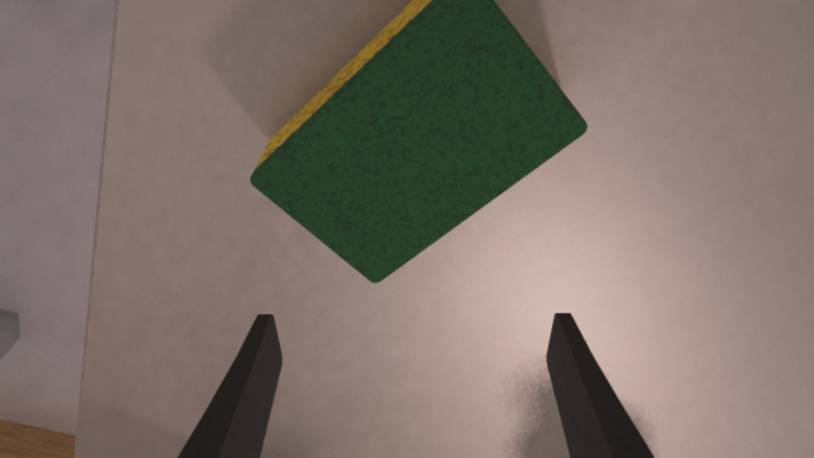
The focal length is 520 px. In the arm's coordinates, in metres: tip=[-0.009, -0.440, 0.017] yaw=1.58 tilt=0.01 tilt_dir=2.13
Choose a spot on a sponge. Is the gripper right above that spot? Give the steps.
Sponge: at (417, 134)
Going straight down, the gripper lands at: (410, 164)
Gap right in the image ≈ 0.002 m
Gap up in the image ≈ 0.012 m
Image right, in the arm's axes = (cos(yaw), sin(yaw)) = (cos(1.58), sin(1.58)) = (-0.009, 1.000)
Image up, in the arm's axes = (-sin(yaw), cos(yaw)) = (-1.000, -0.009)
Move = gap right × image right + gap up × image up = 0.002 × (-0.009, 1.000) + 0.012 × (-1.000, -0.009) = (-0.012, 0.002) m
New position = tip + move = (-0.009, -0.440) + (-0.012, 0.002) = (-0.021, -0.438) m
Distance to move = √((-0.012)² + 0.002²) = 0.012 m
Lined up (within 0.02 m)? 0.012 < 0.02, so yes
